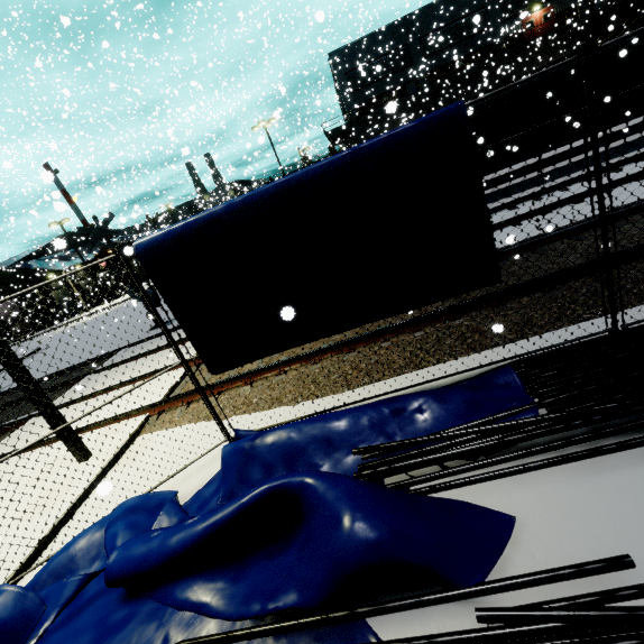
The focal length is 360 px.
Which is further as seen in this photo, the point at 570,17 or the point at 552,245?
the point at 570,17

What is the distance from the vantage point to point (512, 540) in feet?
9.14

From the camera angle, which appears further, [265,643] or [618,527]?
[265,643]

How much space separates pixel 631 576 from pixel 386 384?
3.33 meters

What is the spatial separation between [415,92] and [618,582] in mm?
42807

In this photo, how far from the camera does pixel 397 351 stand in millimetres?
5935

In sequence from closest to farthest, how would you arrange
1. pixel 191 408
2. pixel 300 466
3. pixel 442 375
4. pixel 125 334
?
pixel 300 466 < pixel 442 375 < pixel 191 408 < pixel 125 334

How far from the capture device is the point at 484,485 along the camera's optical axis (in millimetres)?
3289

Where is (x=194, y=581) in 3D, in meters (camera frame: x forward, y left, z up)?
(3.27, 1.16, -2.38)

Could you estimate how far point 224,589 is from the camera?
3.15 meters

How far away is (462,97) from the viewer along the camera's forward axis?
38.9 meters

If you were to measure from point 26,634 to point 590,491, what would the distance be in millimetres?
5455

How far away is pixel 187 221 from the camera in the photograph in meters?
4.19

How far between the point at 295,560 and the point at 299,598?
36 centimetres

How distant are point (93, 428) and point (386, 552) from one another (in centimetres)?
755

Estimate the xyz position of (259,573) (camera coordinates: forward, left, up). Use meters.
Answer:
(3.19, 0.55, -2.25)

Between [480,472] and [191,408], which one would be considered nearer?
[480,472]

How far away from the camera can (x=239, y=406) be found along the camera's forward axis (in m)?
6.47

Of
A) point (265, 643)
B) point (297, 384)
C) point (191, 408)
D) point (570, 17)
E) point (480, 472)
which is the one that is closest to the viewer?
point (265, 643)

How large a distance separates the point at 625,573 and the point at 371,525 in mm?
1654

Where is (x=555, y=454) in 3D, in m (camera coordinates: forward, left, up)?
(3.29, -2.15, -1.23)

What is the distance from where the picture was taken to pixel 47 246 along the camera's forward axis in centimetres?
4725

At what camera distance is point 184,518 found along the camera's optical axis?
4206mm
